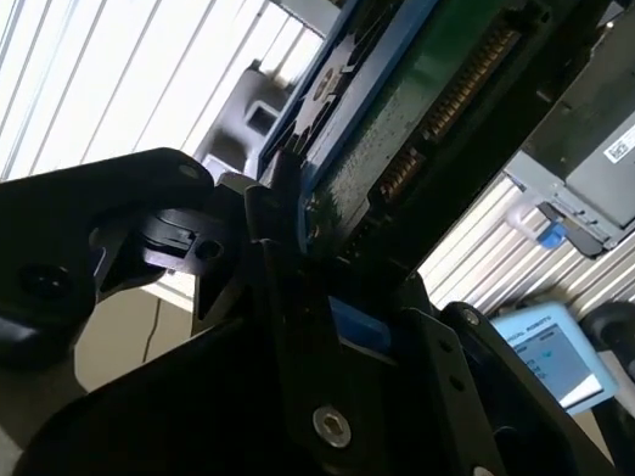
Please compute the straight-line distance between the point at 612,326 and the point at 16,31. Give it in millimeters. 730
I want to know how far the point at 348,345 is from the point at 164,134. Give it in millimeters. 428
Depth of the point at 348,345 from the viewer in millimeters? 98
